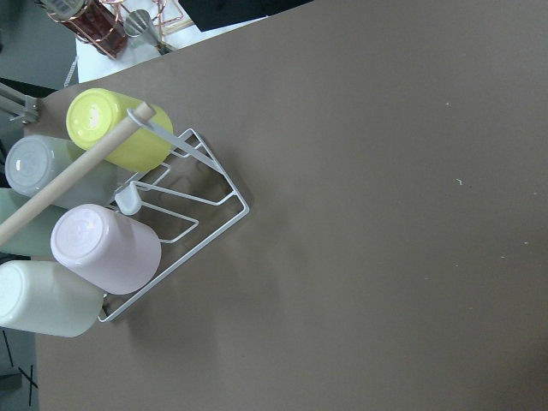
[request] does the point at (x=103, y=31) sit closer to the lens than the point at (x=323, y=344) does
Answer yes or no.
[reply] no
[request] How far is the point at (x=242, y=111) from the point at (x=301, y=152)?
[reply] 94 millimeters
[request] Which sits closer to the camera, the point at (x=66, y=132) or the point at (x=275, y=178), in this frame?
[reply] the point at (x=275, y=178)
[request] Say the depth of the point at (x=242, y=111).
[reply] 492 millimeters
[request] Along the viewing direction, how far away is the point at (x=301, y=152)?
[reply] 462 millimeters
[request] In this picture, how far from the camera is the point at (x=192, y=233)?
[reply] 482 millimeters
